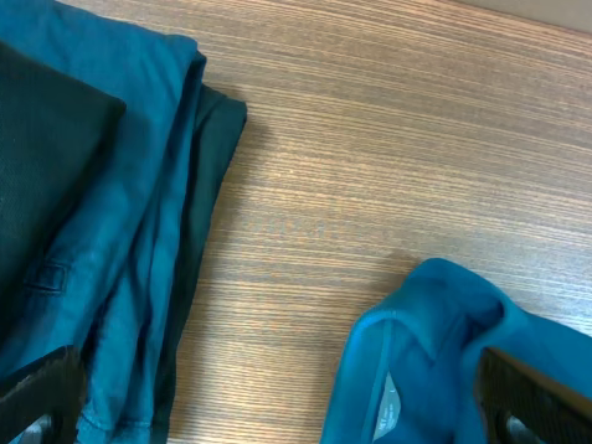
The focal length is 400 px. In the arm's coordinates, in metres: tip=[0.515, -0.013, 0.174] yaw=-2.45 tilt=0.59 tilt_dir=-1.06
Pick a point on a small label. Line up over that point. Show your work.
Small label: pixel (390, 398)
Going straight down, the gripper lands at: (247, 305)
Offset right in the picture ~ 0.095 m
Offset up in the picture ~ -0.061 m
Picture right, in the arm's axes = (cos(yaw), sin(yaw)) = (cos(-2.45), sin(-2.45)) = (-0.770, -0.638)
Picture up, in the arm's axes = (-sin(yaw), cos(yaw)) = (0.638, -0.770)
Move = offset right * picture right + offset up * picture up = 0.095 * (-0.770, -0.638) + (-0.061) * (0.638, -0.770) = (-0.112, -0.014) m
New position = tip + move = (0.515, -0.013) + (-0.112, -0.014) = (0.403, -0.027) m
Distance to move = sqrt((-0.112)**2 + (-0.014)**2) = 0.113 m
Lined up to begin with (within 0.02 m)? 0.113 >= 0.02, so no
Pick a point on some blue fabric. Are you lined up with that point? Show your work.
Blue fabric: pixel (421, 339)
Going straight down, the gripper lands at: (247, 305)
Offset right in the picture ~ 0.109 m
Offset up in the picture ~ -0.019 m
Picture right, in the arm's axes = (cos(yaw), sin(yaw)) = (cos(-2.45), sin(-2.45)) = (-0.770, -0.638)
Picture up, in the arm's axes = (-sin(yaw), cos(yaw)) = (0.638, -0.770)
Move = offset right * picture right + offset up * picture up = 0.109 * (-0.770, -0.638) + (-0.019) * (0.638, -0.770) = (-0.096, -0.055) m
New position = tip + move = (0.515, -0.013) + (-0.096, -0.055) = (0.419, -0.068) m
Distance to move = sqrt((-0.096)**2 + (-0.055)**2) = 0.111 m
Lined up (within 0.02 m)? 0.111 >= 0.02, so no
